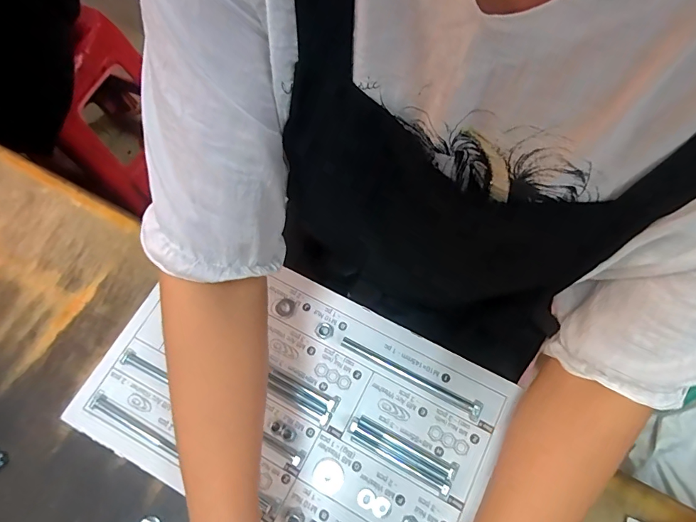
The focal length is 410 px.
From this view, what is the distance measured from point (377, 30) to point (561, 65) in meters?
0.090

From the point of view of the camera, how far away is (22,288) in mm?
491

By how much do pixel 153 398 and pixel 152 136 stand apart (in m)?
0.286

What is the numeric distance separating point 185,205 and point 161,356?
240mm

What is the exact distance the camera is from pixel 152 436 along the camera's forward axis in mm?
415

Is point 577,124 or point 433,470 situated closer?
point 577,124

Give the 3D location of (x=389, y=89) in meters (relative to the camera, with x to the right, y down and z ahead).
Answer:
(0.024, -0.097, 0.229)

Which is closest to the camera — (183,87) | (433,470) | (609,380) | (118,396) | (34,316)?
(183,87)

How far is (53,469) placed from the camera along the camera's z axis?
0.419 metres

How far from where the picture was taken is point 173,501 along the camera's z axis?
0.401 metres

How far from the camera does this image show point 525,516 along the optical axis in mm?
292

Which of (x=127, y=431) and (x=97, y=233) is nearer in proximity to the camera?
(x=127, y=431)

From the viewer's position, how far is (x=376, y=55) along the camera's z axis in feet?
0.706

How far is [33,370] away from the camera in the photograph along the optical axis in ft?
1.492

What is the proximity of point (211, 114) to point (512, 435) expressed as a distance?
33.7cm

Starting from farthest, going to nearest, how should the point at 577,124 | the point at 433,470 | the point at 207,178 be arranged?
the point at 433,470
the point at 207,178
the point at 577,124

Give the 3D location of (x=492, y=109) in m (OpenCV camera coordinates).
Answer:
(0.076, -0.080, 0.212)

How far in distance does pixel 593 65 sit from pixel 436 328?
1.089ft

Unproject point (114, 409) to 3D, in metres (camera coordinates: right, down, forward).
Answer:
(-0.236, 0.150, 0.425)

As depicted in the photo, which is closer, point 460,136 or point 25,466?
point 460,136

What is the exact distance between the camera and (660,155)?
197mm

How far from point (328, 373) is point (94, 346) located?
0.846ft

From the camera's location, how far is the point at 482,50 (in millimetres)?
183
